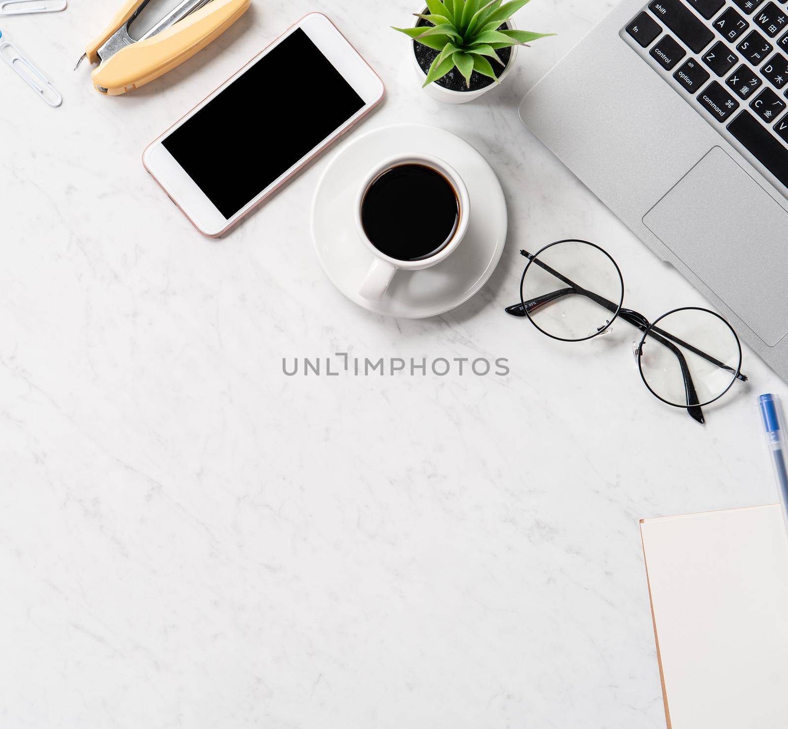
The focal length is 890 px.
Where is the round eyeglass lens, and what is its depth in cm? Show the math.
Position in the image: (689, 357)
Opposite edges: (641, 375), (738, 338)
Apparent size = √((738 − 641)² + (375 − 338)²) = 104 px
True size ≈ 6.0 cm
Distance from the camera = focal length × true size / apparent size = 890 × 6.0 / 104 = 51.3 cm
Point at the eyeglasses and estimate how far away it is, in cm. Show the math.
Position in the image: (596, 302)
Opposite edges: (520, 253), (744, 380)
Apparent size = √((744 − 520)² + (380 − 253)²) = 257 px
True size ≈ 15.1 cm
Distance from the camera = focal length × true size / apparent size = 890 × 15.1 / 257 = 52.3 cm
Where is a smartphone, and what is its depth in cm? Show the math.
Position in the image: (263, 123)
Opposite edges: (171, 199), (355, 50)
Apparent size = √((355 − 171)² + (199 − 50)²) = 237 px
True size ≈ 13.7 cm
Distance from the camera = focal length × true size / apparent size = 890 × 13.7 / 237 = 51.4 cm
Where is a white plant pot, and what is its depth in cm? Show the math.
Position in the image: (461, 94)
Opposite edges: (424, 87), (514, 64)
Apparent size = √((514 − 424)² + (87 − 64)²) = 93 px
True size ≈ 5.2 cm
Distance from the camera = focal length × true size / apparent size = 890 × 5.2 / 93 = 49.8 cm
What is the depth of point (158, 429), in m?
0.528
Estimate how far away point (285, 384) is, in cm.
52.7
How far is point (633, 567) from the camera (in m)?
0.520
